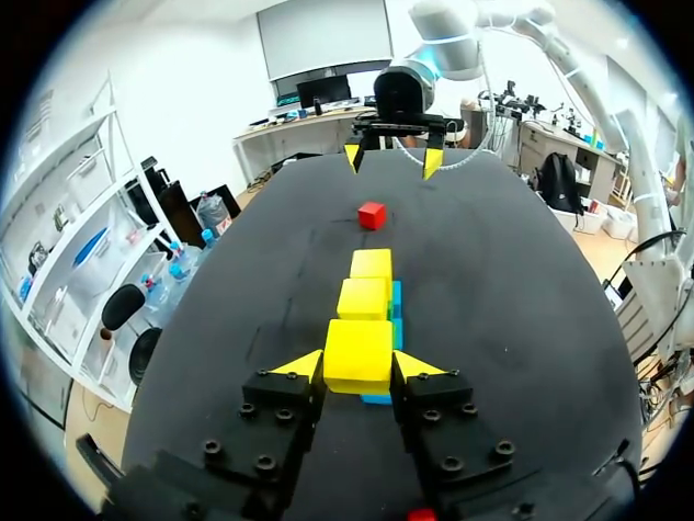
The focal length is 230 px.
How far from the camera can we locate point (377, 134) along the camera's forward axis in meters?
0.308

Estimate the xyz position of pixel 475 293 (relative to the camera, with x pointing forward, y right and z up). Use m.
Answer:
(0.239, 0.150, -0.038)

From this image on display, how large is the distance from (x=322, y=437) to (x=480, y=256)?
288mm

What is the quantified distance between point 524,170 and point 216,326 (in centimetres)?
230.3

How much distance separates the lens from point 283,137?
2926 millimetres

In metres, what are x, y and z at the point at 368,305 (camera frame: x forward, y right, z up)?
(0.147, 0.014, -0.029)

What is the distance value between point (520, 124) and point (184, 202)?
9.540 feet

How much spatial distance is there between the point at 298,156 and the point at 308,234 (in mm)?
2704

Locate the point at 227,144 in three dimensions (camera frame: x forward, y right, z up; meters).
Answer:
(2.250, -1.445, 1.396)

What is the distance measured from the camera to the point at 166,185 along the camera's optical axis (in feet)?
4.475

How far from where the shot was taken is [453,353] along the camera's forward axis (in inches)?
7.63

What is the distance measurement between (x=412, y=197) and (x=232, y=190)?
2711 mm

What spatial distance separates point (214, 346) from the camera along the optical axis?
0.794 feet

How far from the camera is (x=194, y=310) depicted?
0.291 m

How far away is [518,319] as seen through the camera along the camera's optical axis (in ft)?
0.655

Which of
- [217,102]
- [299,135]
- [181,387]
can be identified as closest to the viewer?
[181,387]

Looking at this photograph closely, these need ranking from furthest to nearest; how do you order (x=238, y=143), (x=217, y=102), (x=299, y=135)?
(x=299, y=135) > (x=238, y=143) > (x=217, y=102)

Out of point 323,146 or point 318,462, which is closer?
point 318,462

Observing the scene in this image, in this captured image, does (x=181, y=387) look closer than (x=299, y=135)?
Yes

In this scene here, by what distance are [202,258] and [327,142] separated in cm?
247.4

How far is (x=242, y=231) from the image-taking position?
430 mm

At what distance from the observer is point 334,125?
271.8 centimetres

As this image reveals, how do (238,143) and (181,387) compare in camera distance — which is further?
(238,143)
